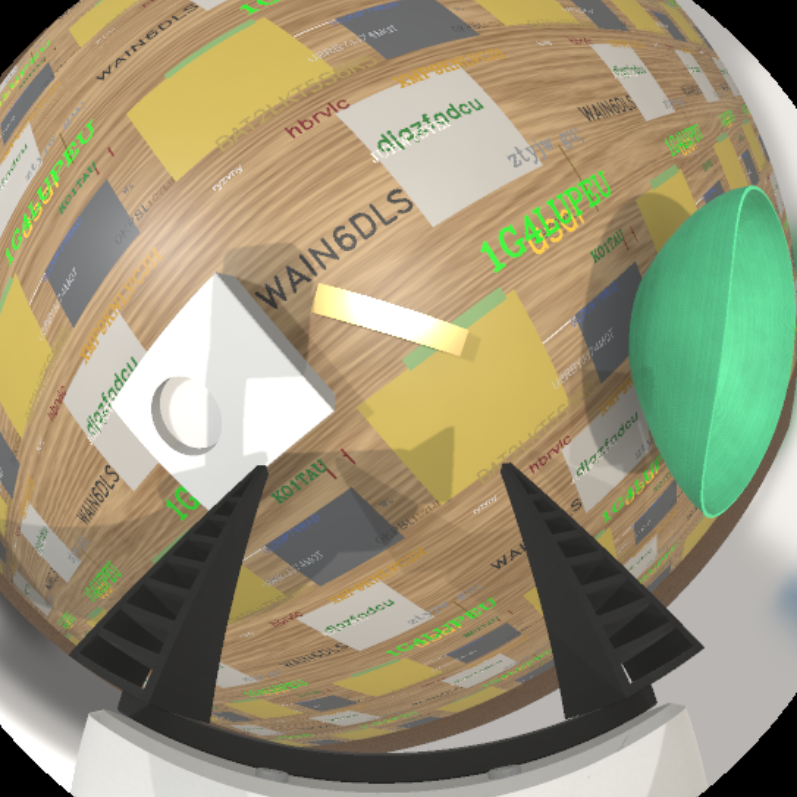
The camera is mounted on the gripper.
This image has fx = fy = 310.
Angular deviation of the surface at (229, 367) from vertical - 90 deg
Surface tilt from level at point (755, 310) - 65 deg
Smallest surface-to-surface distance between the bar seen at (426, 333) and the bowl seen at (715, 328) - 0.094 meters
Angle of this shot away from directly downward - 20 deg
